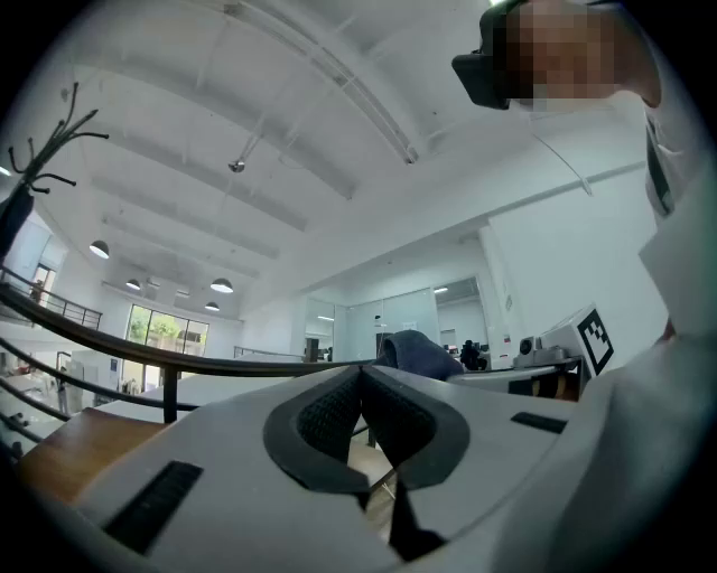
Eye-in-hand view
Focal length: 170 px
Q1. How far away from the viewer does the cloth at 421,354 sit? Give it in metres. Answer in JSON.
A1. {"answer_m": 0.14}

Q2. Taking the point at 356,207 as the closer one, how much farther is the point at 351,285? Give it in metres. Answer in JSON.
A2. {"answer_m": 2.92}

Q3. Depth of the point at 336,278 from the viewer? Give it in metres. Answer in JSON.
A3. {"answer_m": 3.25}

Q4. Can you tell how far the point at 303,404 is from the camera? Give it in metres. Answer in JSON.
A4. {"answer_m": 0.06}

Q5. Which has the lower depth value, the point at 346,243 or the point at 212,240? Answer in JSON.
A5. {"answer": "point at 346,243"}

